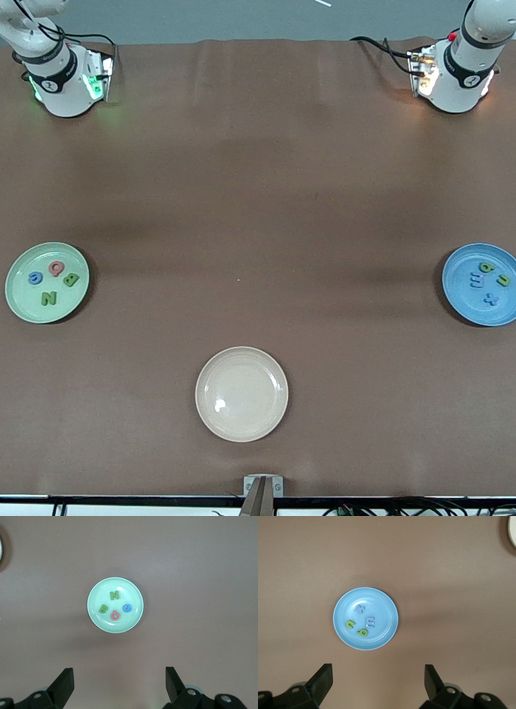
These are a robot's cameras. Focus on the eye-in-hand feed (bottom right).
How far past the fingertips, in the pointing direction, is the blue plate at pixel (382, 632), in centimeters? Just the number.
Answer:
34.9
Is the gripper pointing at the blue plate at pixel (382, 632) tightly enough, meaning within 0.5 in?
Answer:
No.
